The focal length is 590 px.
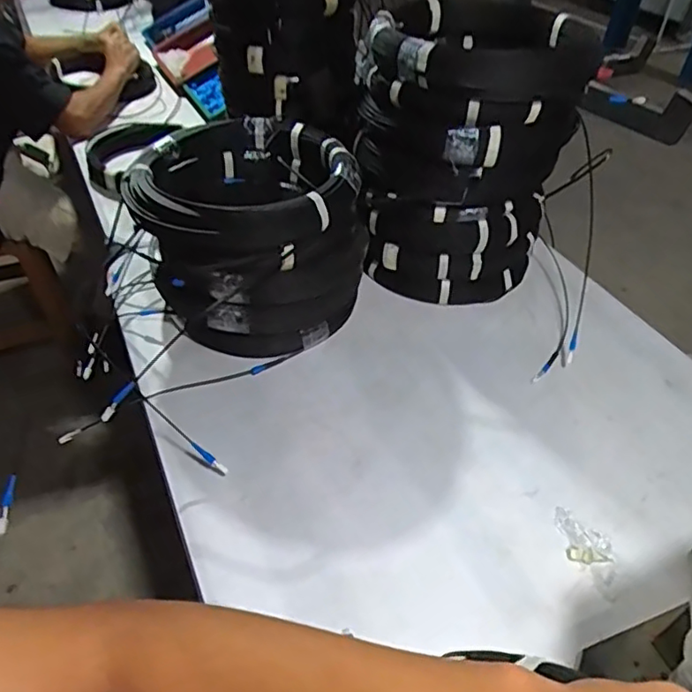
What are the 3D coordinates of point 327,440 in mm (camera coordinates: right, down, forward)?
(-22, 116, 722)

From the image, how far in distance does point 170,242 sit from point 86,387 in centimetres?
110.9

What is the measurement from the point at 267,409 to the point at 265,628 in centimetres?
45.2

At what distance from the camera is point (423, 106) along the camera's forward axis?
0.749 m

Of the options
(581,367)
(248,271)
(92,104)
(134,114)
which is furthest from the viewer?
(134,114)

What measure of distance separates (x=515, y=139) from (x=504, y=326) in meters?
0.275

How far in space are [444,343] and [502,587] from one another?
1.161 ft

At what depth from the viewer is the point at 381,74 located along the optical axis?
777mm

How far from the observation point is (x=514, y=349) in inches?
33.94

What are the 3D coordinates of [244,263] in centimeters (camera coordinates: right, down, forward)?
(-12.5, -10.1, 71.7)

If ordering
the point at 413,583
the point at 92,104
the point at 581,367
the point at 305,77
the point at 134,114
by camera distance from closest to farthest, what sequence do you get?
1. the point at 413,583
2. the point at 581,367
3. the point at 305,77
4. the point at 92,104
5. the point at 134,114

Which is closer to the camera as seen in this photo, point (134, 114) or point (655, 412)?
point (655, 412)

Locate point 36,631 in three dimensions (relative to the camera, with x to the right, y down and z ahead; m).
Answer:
(-0.154, 0.142, 0.292)

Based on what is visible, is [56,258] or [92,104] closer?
[92,104]

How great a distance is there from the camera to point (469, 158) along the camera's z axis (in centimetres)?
75.2

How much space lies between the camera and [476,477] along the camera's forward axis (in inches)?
27.65

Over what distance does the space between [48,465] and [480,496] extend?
1405 millimetres

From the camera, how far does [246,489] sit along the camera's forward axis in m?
0.665

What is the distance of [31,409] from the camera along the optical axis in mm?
1662

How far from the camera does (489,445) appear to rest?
29.05 inches

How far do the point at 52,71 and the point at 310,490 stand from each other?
58.98 inches

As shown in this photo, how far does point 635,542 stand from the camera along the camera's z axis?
65.4 centimetres

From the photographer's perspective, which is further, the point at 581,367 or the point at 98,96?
the point at 98,96
